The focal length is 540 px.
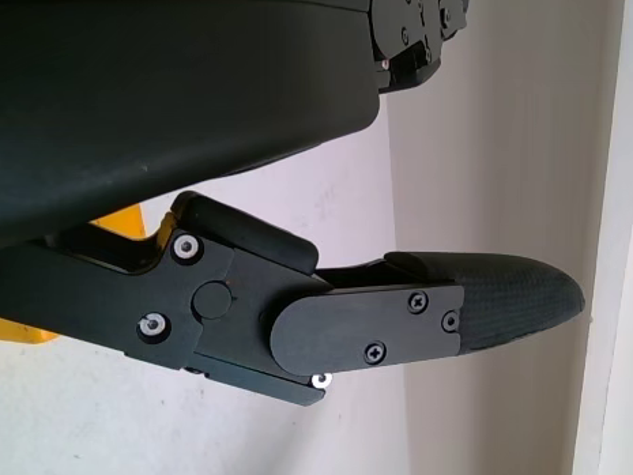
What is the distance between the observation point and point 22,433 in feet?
0.547

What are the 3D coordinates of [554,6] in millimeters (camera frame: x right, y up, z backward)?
(153, 149, -337)

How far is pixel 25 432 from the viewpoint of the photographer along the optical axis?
167 millimetres

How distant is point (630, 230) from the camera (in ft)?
1.153

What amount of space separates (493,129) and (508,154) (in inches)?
0.82

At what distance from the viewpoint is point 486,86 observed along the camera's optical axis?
14.70 inches

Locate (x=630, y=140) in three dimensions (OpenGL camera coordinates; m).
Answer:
(0.201, 0.062, -0.333)

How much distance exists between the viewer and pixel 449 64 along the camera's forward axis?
1.243 ft

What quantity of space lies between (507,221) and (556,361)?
0.122 metres

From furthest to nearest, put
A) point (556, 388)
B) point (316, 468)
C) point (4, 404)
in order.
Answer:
1. point (556, 388)
2. point (316, 468)
3. point (4, 404)

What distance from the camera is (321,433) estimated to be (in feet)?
1.106

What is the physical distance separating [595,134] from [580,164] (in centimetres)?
2.2

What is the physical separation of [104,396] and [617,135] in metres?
0.327

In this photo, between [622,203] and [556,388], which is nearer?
[622,203]

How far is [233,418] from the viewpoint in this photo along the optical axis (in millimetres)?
260

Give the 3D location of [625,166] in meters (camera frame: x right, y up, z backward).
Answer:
(0.201, 0.046, -0.339)

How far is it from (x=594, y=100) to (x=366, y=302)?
326 mm

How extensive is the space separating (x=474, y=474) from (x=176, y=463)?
14.46 inches

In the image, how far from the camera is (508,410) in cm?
45.7

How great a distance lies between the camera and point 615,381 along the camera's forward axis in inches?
16.69

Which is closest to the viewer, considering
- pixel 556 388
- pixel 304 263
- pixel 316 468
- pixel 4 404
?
pixel 304 263
